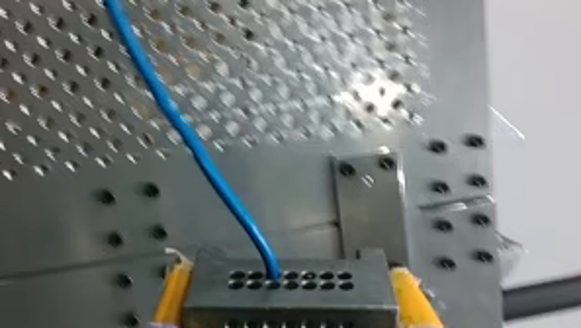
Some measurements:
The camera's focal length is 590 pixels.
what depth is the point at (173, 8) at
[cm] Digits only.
39.2

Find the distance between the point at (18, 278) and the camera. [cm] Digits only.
40.0

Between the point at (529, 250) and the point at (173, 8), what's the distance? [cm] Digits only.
33.8

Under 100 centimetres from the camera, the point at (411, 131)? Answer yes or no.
yes

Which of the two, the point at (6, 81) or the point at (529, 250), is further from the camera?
point at (529, 250)

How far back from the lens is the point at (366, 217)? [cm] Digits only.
43.2

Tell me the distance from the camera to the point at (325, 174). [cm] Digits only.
42.7

